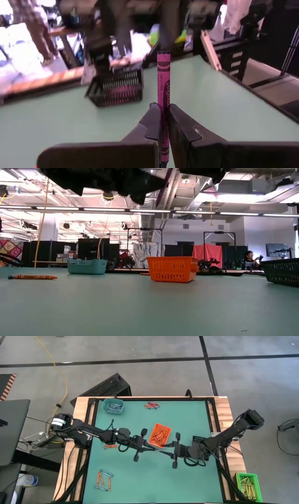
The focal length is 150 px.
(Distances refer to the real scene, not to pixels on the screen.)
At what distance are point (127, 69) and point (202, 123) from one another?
1.022 ft

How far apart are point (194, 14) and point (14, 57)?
3486 millimetres

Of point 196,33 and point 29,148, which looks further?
point 196,33

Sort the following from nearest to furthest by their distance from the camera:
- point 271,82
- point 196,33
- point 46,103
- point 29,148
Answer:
point 29,148 < point 46,103 < point 196,33 < point 271,82

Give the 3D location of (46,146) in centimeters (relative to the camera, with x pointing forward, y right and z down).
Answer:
(33.1, -23.1, 13.4)

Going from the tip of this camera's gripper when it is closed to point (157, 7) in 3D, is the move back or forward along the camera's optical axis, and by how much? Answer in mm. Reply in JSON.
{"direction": "forward", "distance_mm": 57}

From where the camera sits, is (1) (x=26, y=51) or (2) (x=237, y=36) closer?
(2) (x=237, y=36)

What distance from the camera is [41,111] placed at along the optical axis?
0.433 m

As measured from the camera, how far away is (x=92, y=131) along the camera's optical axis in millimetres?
352

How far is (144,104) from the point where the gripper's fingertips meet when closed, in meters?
0.302

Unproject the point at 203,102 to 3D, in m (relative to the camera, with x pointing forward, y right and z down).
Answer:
(0.387, 0.133, 0.044)

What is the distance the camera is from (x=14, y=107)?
464 millimetres

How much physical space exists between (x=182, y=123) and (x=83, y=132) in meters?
0.341

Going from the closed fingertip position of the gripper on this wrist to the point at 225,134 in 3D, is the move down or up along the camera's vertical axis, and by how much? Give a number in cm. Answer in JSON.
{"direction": "down", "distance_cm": 8.0}

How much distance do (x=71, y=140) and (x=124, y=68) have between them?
0.288m

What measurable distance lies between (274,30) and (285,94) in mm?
783

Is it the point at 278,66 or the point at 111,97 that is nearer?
the point at 111,97

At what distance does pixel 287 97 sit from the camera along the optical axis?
1.714 meters

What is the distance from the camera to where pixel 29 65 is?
2578 mm

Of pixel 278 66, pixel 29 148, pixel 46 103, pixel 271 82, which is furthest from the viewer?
pixel 271 82

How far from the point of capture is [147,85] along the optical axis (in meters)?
0.480

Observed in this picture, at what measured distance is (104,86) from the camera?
483 millimetres

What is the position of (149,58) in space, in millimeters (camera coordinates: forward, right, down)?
(553, -4, -96)

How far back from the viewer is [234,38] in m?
0.641

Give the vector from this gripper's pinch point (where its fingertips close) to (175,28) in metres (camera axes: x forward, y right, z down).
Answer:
(0.021, 0.011, -0.068)

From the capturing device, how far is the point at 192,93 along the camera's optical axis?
41.9 cm

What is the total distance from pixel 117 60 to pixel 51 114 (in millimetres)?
291
